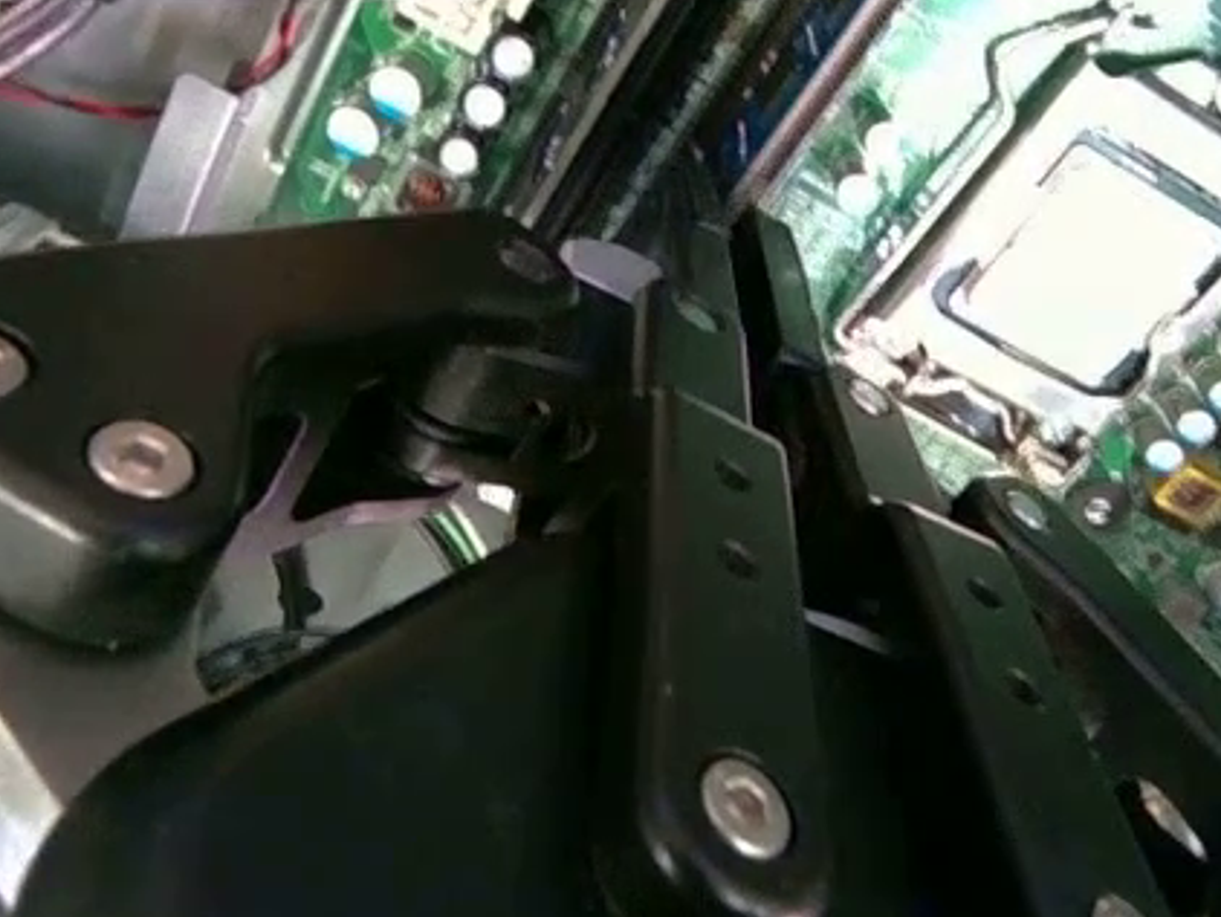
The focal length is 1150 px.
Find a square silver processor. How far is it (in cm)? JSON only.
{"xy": [1124, 218], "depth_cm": 17.5}
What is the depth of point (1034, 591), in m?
0.114
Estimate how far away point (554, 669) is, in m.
0.078
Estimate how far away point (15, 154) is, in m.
0.201
